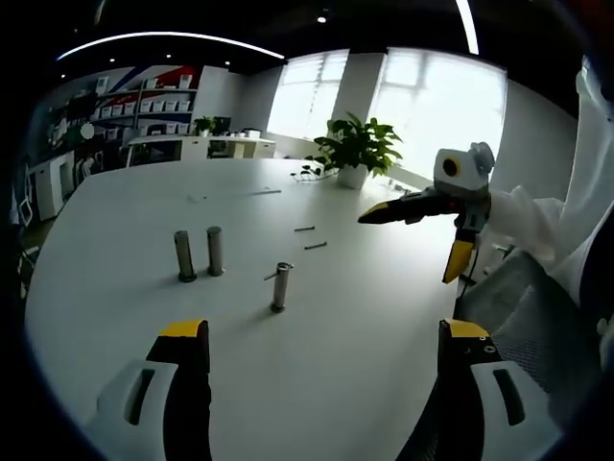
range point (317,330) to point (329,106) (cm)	350.4
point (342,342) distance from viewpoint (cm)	20.6
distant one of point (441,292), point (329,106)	point (329,106)
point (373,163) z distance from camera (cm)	82.8
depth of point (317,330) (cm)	21.4
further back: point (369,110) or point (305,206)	point (369,110)
